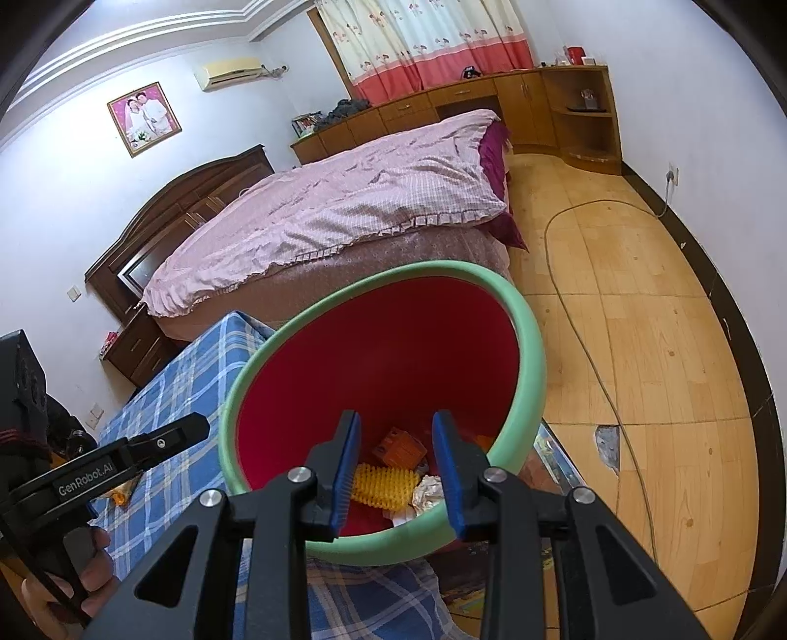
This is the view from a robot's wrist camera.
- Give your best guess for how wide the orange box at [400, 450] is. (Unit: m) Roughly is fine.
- The orange box at [400, 450]: about 0.06 m.
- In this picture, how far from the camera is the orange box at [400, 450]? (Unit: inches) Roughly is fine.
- 15 in or so.
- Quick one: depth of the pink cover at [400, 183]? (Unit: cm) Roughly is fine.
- It's roughly 66 cm from the lens.
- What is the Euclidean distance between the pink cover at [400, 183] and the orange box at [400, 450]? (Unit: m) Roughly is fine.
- Approximately 0.60 m.
